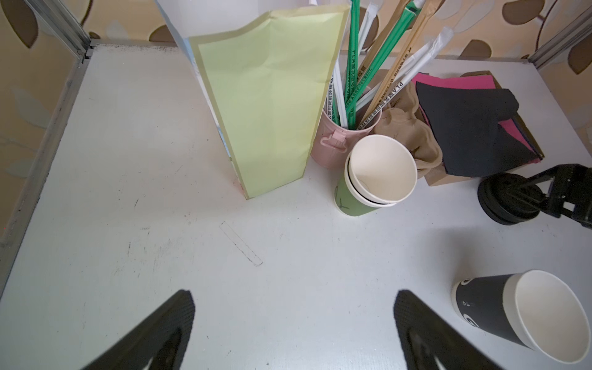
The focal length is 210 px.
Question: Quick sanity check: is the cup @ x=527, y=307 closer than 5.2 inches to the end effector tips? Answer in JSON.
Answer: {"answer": false}

